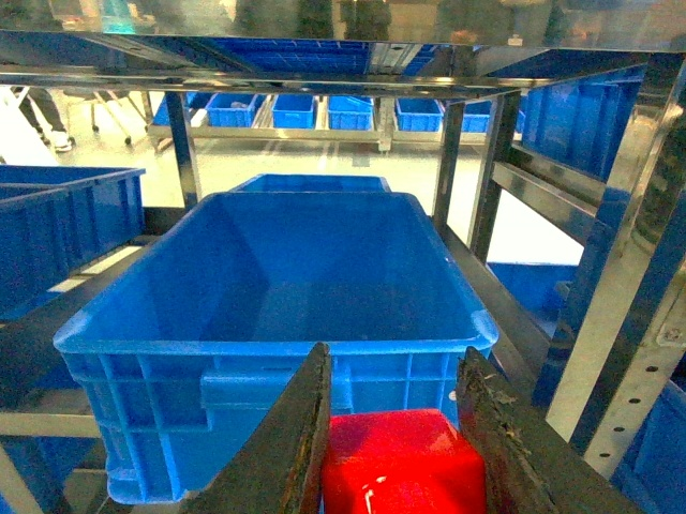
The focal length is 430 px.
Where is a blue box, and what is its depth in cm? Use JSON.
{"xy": [182, 356], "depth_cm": 29.4}
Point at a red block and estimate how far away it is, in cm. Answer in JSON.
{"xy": [403, 460], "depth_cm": 7.7}
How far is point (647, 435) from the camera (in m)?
0.579
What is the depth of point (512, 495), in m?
0.065
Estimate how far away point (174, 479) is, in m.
0.352
